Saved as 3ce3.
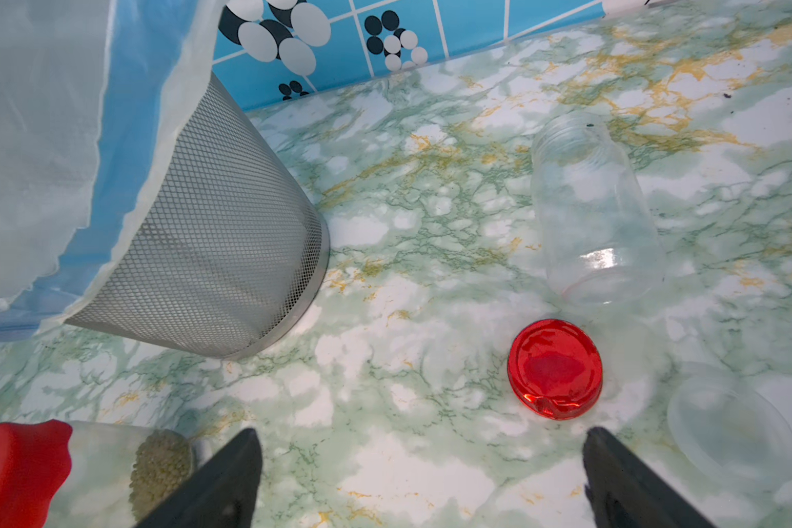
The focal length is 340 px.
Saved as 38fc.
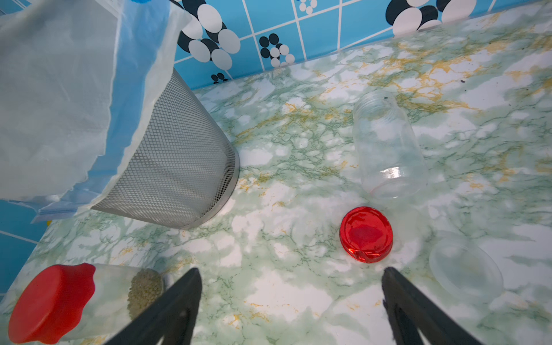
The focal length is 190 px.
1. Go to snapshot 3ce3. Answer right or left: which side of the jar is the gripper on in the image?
Right.
